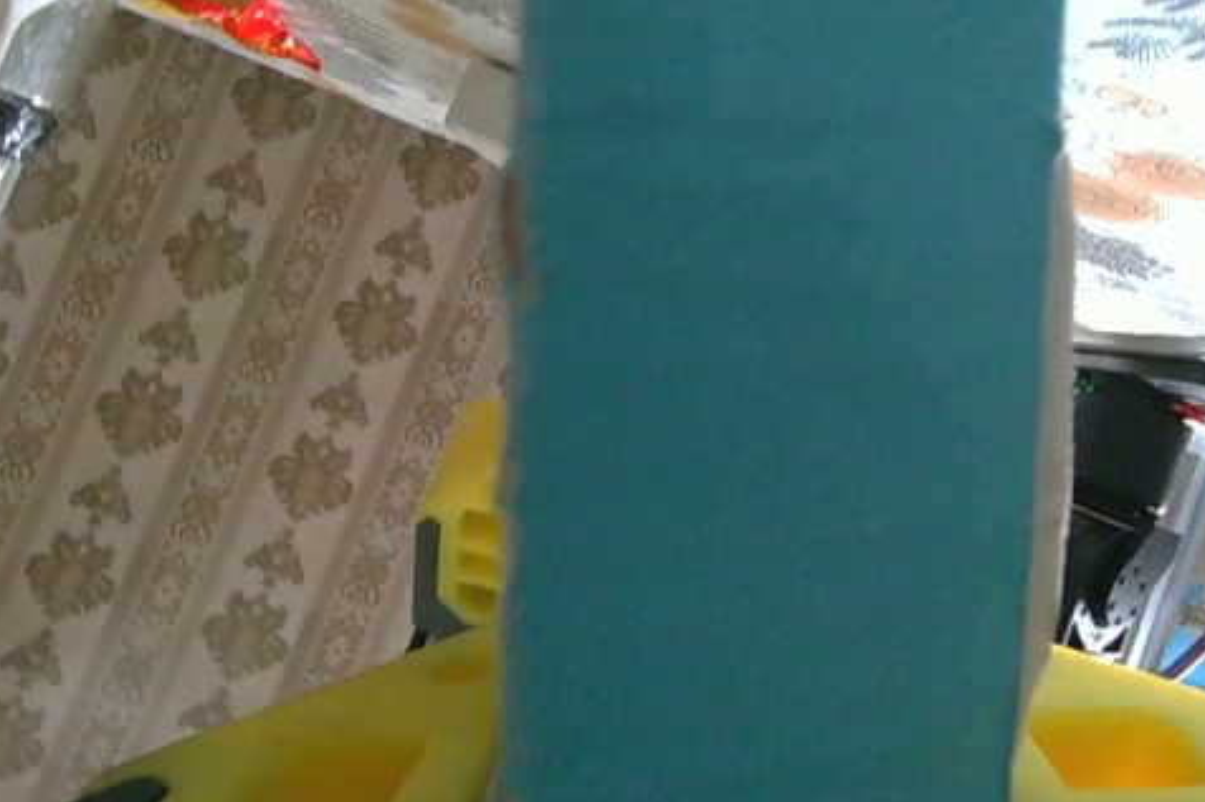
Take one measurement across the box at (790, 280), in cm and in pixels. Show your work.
Real span ≈ 2.9 cm
Edge pixels: (524, 273), (1045, 287)
Apparent span = √((1045 - 524)² + (287 - 273)²) = 521 px
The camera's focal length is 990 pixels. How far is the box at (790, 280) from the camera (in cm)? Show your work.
Distance from the camera = focal length · real span / apparent span = 990 · 2.9 / 521 = 5.5 cm
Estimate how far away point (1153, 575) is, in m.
0.51
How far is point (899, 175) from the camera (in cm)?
5.5
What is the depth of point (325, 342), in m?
0.80
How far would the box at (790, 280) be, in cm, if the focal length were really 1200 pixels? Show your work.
Distance from the camera = focal length · real span / apparent span = 1200 · 2.9 / 521 = 6.7 cm
